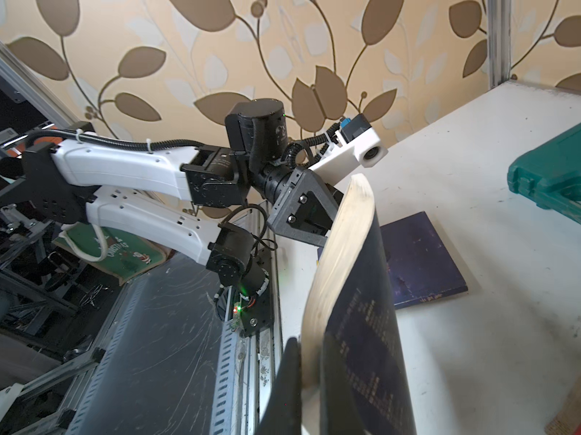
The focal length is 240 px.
the dark book at column 421, row 259 depth value	14.1 in
distance from camera to pixel column 459, row 115	23.1 in
pixel column 97, row 32 depth from viewpoint	21.0 in
